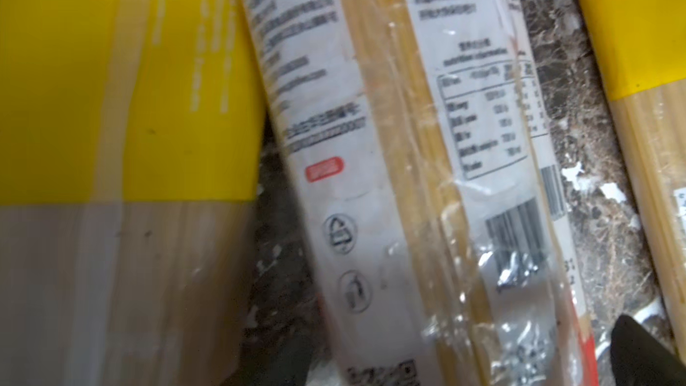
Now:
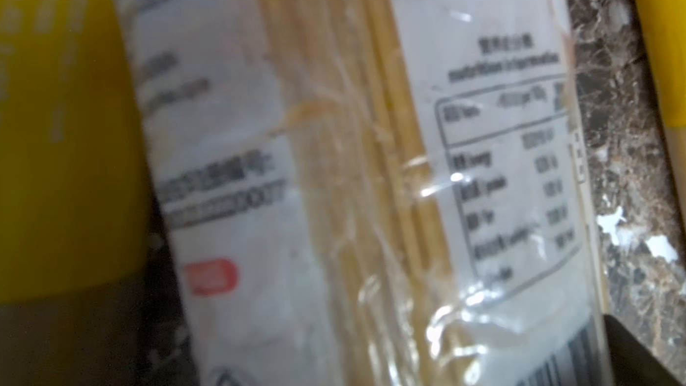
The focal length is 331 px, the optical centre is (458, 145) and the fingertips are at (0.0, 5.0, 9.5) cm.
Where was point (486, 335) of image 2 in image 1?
[468, 193]
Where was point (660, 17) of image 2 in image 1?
[598, 22]
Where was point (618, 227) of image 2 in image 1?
[578, 177]
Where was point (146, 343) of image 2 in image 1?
[256, 256]
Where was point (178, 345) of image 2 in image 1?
[275, 258]
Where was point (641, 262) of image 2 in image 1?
[597, 202]
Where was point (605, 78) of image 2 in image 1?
[562, 68]
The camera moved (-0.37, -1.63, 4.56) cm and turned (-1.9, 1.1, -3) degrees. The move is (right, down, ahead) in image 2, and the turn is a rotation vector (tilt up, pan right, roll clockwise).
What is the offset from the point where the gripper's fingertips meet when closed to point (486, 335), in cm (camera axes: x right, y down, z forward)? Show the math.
Same point in image 1: (468, 193)
Lens distortion: small
Without the rotation = (468, 193) rotated by (1.9, -1.1, 3) degrees = (459, 182)
Disparity in y = 182 - 335 = -153 px
Pixels from centre = 182 - 145 = 37 px
Depth = (focal length * move down - pixels from centre * move ahead) / disparity = (331 * (-1.63) - 37 * 4.56) / (-153) = (-539.53 - 168.72) / (-153) = -708.25 / (-153) = 4.6 cm
Right of the camera ≈ 0.4 cm
Down from the camera ≈ 2.5 cm
Offset = (right, down, depth) - fingertips = (0.4, 2.5, 4.6) - (0.0, 5.0, 9.5) = (0.4, -2.5, -4.9) cm
Is that point where the fingertips would close? no
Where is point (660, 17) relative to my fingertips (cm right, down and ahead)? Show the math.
Same point in image 1: (598, 22)
Lens distortion: small
Without the rotation = (598, 22) rotated by (1.9, -1.1, 3) degrees = (599, 18)
Disparity in x = 599 - 660 = -61 px
Pixels from centre = 599 - 458 = 141 px
Depth = (focal length * move right - pixels from centre * move ahead) / disparity = (331 * (-0.37) - 141 * 4.56) / (-61) = (-122.47 - 642.96) / (-61) = -765.43 / (-61) = 12.5 cm
Right of the camera ≈ 7.6 cm
Down from the camera ≈ -4.5 cm
Offset = (right, down, depth) - fingertips = (7.6, -4.5, 12.5) - (0.0, 5.0, 9.5) = (7.6, -9.5, 3.0) cm
Is that point where the fingertips would close? no
